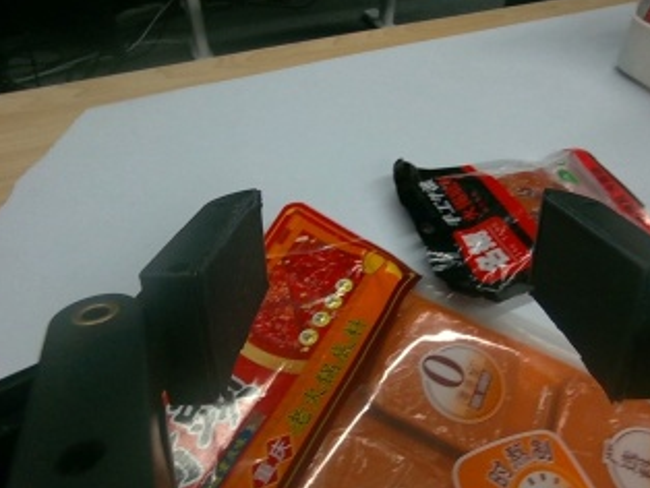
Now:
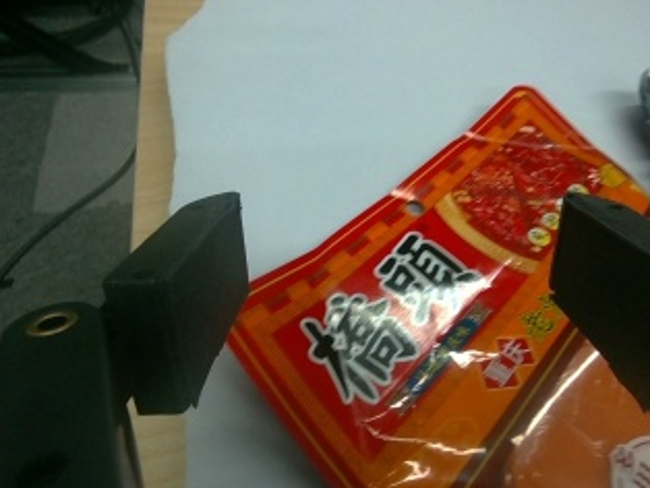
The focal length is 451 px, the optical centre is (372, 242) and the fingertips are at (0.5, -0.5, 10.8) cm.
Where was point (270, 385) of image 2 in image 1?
out of view
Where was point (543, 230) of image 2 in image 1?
[312, 330]
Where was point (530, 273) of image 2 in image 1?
[300, 373]
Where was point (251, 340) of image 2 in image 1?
out of view
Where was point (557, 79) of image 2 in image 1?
[339, 177]
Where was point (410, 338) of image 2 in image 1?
[195, 461]
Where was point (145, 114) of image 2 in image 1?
out of view
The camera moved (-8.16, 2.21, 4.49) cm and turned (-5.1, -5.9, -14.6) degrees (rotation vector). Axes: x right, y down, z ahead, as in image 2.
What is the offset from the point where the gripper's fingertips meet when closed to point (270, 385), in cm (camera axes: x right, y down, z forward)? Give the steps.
Match in image 1: out of view, so can't triangulate
Estimated depth ≈ 12.4 cm
Right of the camera = (x − centre x) × depth ÷ focal length = (270 − 372) × 12.4 ÷ 451 = -2.8 cm
Down from the camera = (y − centre y) × depth ÷ focal length = (385 − 242) × 12.4 ÷ 451 = 3.9 cm
Offset = (right, down, depth) − fingertips = (-2.8, 3.9, 12.4) − (0.5, -0.5, 10.8) = (-3.3, 4.4, 1.6) cm
Between the fingers? no
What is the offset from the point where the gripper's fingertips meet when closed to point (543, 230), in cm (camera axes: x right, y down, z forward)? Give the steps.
Match in image 1: (312, 330)
Lens distortion: small
Corrected for the turn = (312, 330) rotated by (5.1, 5.9, 14.6) degrees = (344, 277)
Parallax in x = 344 − 543 = -199 px
Pixels from centre = 344 − 372 = -28 px
Depth = (focal length × move right − pixels from centre × move ahead) ÷ parallax = (451 × (-8.16) − (-28) × 4.49) ÷ (-199) = (-3680.16 − (-125.72)) ÷ (-199) = -3554.44 ÷ (-199) = 17.9 cm
Right of the camera = (x − centre x) × depth ÷ focal length = (543 − 372) × 17.9 ÷ 451 = 6.8 cm
Down from the camera = (y − centre y) × depth ÷ focal length = (230 − 242) × 17.9 ÷ 451 = -0.5 cm
Offset = (right, down, depth) − fingertips = (6.8, -0.5, 17.9) − (0.5, -0.5, 10.8) = (6.3, 0.0, 7.1) cm
Between the fingers? no
